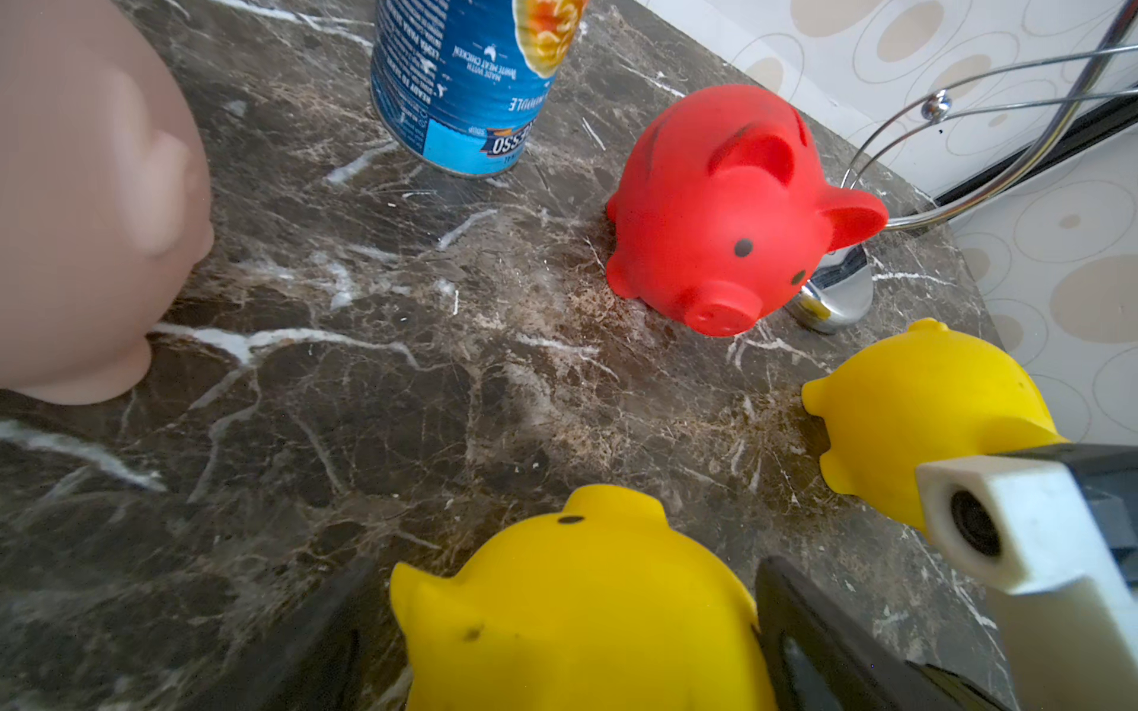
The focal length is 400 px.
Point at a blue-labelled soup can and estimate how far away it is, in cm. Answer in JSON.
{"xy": [468, 60], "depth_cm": 16.1}
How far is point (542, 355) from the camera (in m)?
0.20
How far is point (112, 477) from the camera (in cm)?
11.9
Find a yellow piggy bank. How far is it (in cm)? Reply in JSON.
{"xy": [930, 398], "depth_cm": 21.5}
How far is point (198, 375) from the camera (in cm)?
13.6
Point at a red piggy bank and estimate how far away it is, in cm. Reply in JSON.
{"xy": [729, 213], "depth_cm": 16.6}
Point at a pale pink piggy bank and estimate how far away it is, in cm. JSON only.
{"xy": [104, 173], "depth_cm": 7.9}
